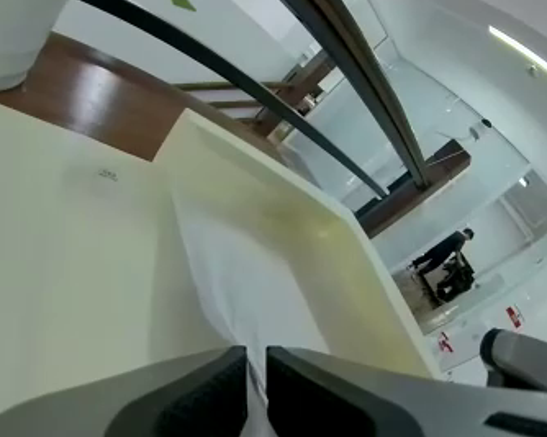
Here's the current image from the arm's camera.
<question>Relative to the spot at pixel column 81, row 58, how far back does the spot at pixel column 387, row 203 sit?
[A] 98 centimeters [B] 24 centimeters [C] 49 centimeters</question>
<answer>[A]</answer>
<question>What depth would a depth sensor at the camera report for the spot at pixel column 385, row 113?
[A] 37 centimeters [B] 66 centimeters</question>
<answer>[B]</answer>
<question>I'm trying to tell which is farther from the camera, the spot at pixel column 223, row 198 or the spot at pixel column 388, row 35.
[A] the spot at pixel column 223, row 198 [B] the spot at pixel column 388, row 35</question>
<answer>[B]</answer>
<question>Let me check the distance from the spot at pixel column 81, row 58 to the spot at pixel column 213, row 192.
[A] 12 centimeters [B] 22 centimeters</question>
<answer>[B]</answer>
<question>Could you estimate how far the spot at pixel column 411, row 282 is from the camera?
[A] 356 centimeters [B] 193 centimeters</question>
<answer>[A]</answer>
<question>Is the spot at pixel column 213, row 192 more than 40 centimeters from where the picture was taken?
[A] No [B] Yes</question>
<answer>[A]</answer>
